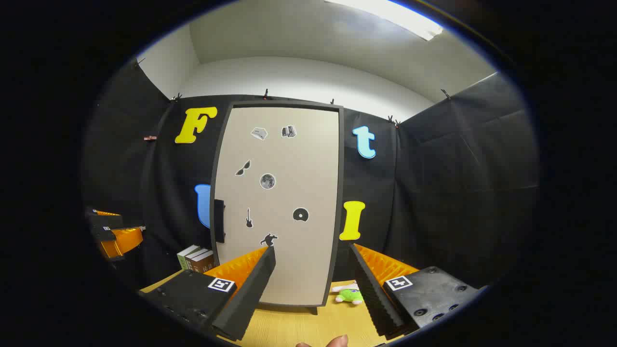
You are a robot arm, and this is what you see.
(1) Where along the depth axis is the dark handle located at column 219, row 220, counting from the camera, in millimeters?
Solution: 377
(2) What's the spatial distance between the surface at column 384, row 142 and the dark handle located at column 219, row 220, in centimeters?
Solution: 120.4
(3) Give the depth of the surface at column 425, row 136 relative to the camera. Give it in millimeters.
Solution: 696
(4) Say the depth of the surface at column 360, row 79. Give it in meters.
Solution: 1.405
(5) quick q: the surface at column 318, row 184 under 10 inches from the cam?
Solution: no
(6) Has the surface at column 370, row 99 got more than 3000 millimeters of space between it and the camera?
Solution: no
